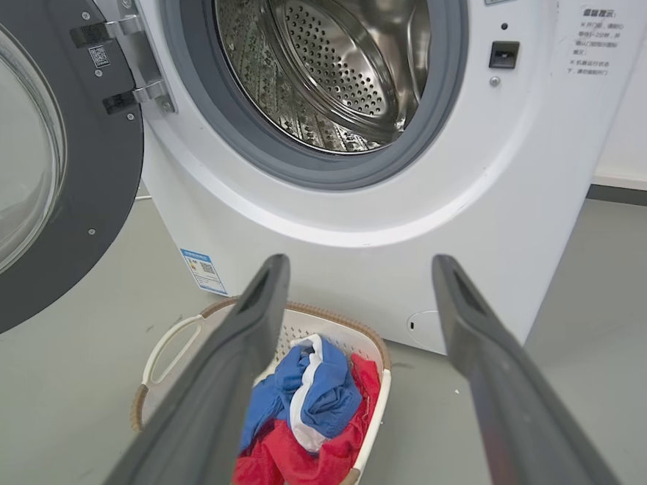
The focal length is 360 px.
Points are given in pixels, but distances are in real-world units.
Q: I want to know how far point (165, 245) is from point (15, 335).
A: 35 cm
Q: What's the depth of point (165, 245) in this frame?
A: 96 cm
Q: Estimate how far from the lens point (95, 411) is.
A: 63 cm
